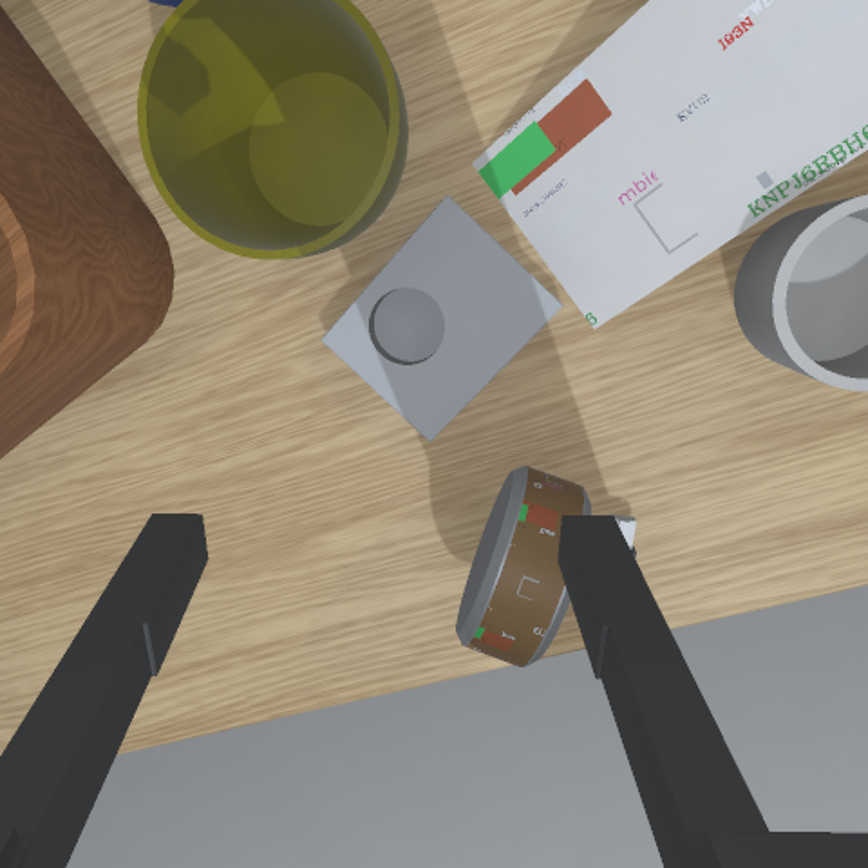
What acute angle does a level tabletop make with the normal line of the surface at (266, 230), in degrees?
13°
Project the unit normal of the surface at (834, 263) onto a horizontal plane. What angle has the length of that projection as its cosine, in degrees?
90°
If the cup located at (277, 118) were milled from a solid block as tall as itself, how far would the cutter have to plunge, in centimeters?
7.6cm
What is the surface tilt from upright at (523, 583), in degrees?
78°
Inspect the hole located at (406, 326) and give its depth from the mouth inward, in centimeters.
1.4cm
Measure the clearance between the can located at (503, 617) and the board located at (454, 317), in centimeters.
3.7cm
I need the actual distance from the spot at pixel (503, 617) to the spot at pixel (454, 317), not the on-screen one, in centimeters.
13.5cm
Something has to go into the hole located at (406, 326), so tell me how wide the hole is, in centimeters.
3.6cm
